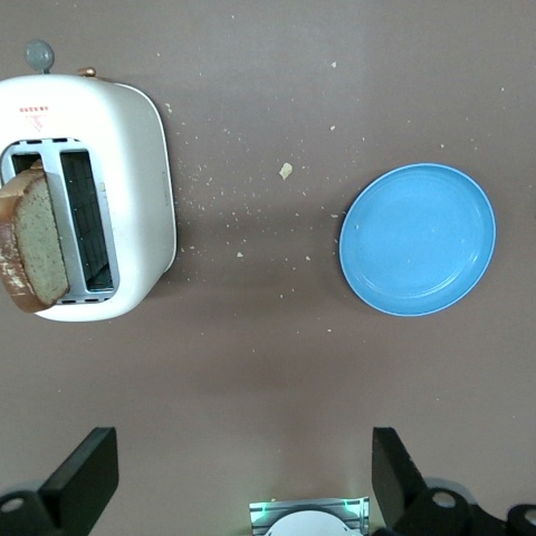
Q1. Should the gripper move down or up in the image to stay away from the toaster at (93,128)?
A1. Down.

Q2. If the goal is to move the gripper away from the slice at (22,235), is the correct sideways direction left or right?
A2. Right.

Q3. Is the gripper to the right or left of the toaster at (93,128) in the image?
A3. Right.

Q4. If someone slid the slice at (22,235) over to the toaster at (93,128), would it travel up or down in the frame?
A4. Up.

